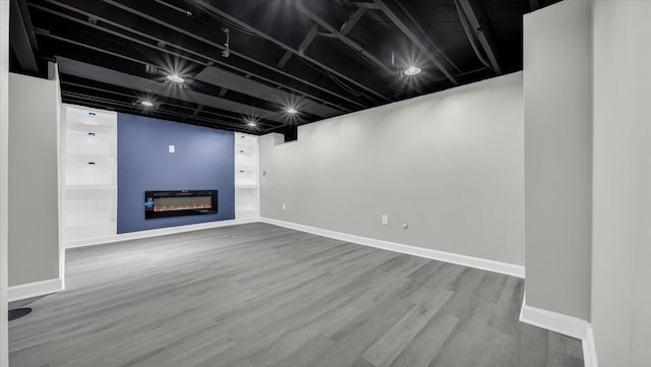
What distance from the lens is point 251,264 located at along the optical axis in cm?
318

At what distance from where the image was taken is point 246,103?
13.2 ft

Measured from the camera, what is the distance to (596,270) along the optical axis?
1.42 metres

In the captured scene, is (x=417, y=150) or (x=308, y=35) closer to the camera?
(x=308, y=35)

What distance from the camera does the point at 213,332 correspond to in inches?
68.4

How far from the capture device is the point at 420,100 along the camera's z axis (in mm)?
3574

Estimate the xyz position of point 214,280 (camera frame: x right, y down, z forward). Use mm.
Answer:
(-1278, 1109, 2682)

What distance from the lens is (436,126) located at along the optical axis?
340 cm

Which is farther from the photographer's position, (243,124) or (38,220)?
(243,124)

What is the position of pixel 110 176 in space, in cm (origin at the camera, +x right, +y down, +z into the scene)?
(-423, -14, 459)

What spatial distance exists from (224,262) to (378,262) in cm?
216

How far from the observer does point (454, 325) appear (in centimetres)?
181

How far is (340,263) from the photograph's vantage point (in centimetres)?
321

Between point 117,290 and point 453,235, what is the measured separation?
404 centimetres

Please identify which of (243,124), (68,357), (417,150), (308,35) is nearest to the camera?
(68,357)

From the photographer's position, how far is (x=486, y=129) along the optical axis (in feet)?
9.71

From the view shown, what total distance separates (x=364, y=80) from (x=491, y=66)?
1.45 meters

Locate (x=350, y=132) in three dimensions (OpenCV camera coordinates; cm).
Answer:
(48, -98, 450)

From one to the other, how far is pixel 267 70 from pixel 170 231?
436cm

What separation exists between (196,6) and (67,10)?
1.04 m

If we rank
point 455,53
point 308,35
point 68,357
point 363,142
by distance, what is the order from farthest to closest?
point 363,142 → point 455,53 → point 308,35 → point 68,357

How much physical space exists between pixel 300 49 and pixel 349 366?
2.60 meters

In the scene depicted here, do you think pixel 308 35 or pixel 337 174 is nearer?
pixel 308 35
